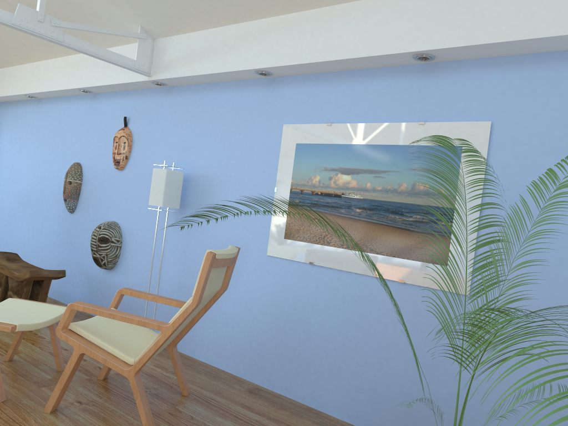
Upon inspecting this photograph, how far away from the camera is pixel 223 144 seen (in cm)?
386

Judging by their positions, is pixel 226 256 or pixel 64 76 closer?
pixel 226 256

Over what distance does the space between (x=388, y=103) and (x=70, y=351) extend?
113 inches

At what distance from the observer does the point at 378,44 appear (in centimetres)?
286

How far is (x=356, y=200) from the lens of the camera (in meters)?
3.08

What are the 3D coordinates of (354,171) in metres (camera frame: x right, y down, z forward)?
(0.45, -0.26, 3.11)

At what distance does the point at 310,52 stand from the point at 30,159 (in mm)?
4175

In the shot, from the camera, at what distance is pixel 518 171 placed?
8.29 ft

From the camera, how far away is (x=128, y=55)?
4.41 m

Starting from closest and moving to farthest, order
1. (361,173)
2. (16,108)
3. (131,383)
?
1. (131,383)
2. (361,173)
3. (16,108)

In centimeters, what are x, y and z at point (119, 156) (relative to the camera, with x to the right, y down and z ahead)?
(-156, -54, 466)

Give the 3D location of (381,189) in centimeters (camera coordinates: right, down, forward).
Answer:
(59, -14, 299)

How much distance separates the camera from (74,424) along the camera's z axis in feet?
8.36

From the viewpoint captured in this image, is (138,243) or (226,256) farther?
(138,243)

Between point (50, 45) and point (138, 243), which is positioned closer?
point (138, 243)

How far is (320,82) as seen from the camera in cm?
334

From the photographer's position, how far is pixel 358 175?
309 centimetres

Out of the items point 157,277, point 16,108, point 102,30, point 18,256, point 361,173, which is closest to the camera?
point 361,173

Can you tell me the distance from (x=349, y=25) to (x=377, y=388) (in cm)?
218

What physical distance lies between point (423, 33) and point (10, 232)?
5.41 metres

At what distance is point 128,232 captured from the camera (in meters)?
4.53

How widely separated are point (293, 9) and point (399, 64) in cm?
83

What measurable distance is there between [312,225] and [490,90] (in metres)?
1.35
